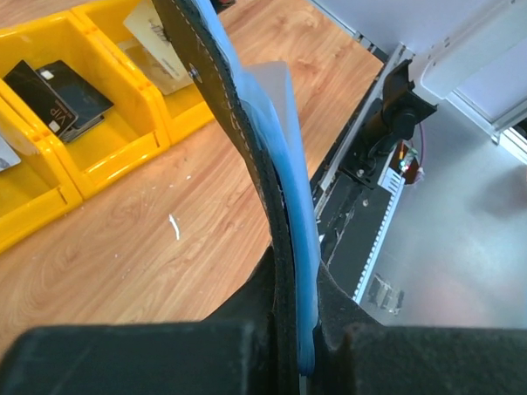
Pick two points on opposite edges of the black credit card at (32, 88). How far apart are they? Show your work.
Actual span: about 8.3 cm
Edges: (13, 68), (68, 127)
Apparent span = sqrt((68 - 13)^2 + (127 - 68)^2) = 81 px
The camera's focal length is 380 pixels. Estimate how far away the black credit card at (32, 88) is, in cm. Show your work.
Distance from the camera = focal length * actual span / apparent span = 380 * 8.3 / 81 = 38.9 cm
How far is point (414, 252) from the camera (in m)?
0.61
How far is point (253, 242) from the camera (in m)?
0.49
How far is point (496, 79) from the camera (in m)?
0.79
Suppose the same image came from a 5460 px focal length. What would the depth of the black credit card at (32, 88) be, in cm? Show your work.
Distance from the camera = focal length * actual span / apparent span = 5460 * 8.3 / 81 = 559.5 cm
